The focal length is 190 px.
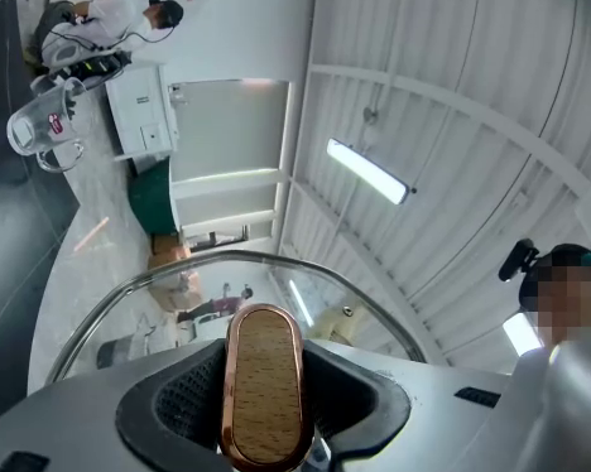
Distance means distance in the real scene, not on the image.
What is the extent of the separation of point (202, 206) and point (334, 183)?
2.364 meters

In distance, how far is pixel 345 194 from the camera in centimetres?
276.9

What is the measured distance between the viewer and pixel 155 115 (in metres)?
1.570

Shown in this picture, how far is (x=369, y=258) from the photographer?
2.472 metres

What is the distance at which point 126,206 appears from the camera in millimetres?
1826

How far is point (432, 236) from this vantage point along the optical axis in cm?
173.5

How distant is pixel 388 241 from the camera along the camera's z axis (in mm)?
2247

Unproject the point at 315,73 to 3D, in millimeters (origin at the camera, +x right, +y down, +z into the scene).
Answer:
(367, -2344, 2359)

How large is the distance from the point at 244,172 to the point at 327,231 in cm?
182.7

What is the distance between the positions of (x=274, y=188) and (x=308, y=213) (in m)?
0.875

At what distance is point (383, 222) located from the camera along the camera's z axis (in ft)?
7.432

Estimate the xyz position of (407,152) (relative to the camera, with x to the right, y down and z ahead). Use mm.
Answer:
(1132, -834, 1768)

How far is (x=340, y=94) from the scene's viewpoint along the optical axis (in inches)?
89.56

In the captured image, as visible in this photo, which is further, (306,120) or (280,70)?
(306,120)

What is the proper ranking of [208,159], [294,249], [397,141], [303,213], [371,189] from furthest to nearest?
[294,249]
[303,213]
[208,159]
[371,189]
[397,141]

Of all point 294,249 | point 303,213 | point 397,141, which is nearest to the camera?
point 397,141

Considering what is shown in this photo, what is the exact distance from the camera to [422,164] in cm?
167.0

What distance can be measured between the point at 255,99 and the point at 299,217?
2391 mm

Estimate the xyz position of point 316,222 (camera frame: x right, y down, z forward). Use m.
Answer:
(0.388, -0.246, 3.576)

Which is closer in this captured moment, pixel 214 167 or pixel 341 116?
pixel 341 116

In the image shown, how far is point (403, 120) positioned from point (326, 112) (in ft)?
4.268

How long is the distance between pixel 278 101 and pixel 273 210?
2200 millimetres

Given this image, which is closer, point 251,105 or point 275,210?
point 251,105
